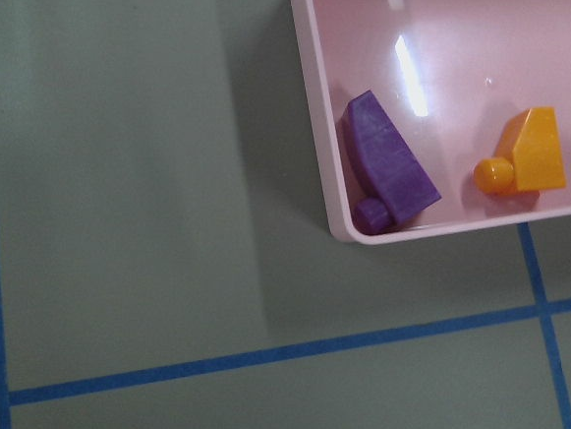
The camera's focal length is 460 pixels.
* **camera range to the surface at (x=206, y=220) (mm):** 346
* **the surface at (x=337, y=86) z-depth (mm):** 366
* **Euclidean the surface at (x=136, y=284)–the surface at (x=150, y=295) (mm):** 13
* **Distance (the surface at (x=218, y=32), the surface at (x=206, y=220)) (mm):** 152
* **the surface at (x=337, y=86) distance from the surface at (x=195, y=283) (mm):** 190
